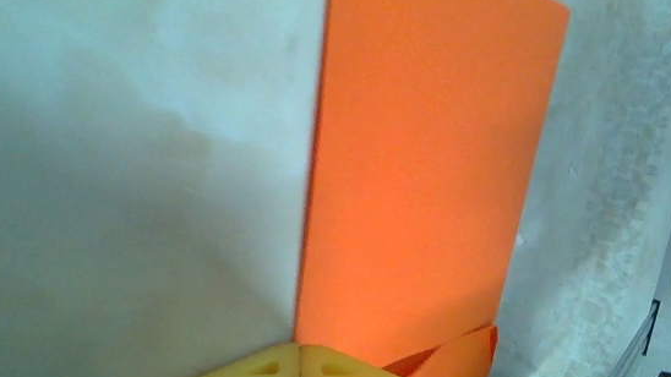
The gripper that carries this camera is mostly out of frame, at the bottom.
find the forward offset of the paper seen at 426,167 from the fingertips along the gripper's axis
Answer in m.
0.037 m
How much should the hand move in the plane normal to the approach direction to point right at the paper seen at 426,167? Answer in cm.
3.0 cm right, 2.7 cm up
